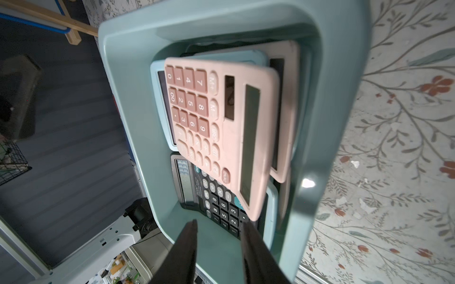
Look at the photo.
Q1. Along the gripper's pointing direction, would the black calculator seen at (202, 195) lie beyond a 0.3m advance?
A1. no

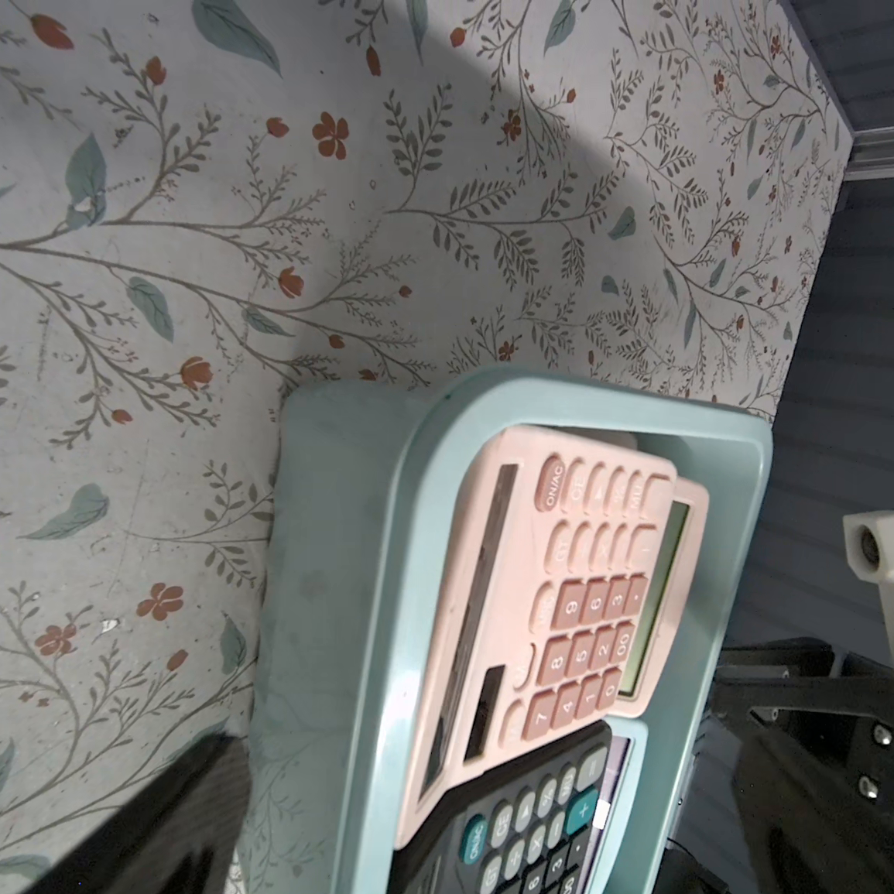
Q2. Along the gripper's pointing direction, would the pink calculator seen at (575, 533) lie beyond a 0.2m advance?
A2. no

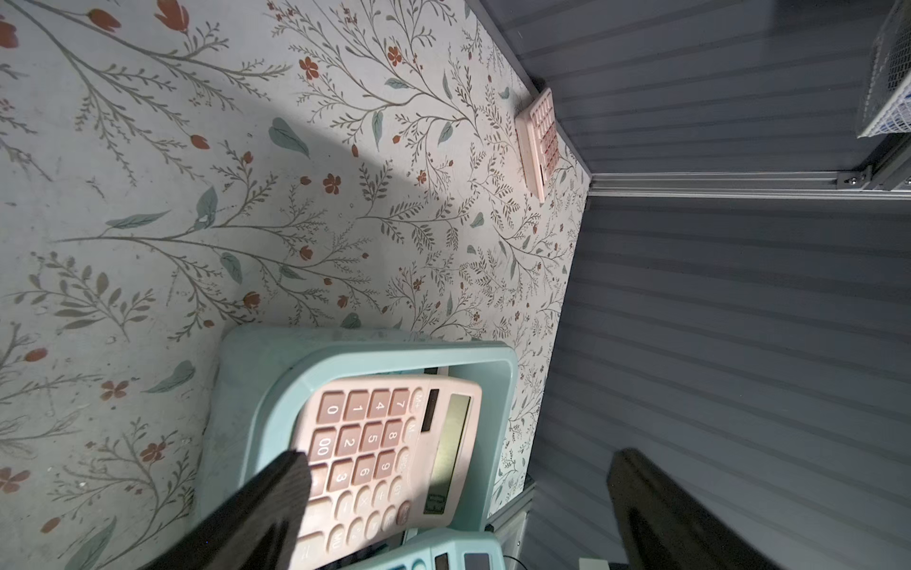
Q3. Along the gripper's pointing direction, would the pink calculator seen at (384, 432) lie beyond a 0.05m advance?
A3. yes

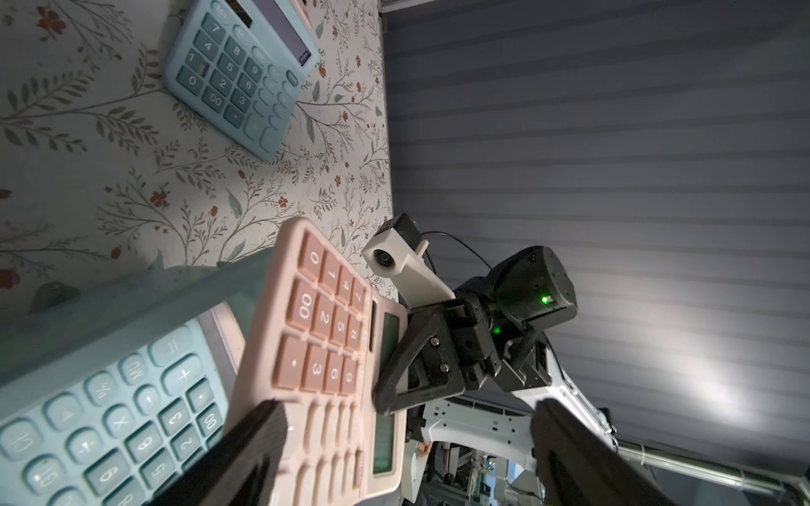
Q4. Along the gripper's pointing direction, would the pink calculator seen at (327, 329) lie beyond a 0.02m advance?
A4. yes

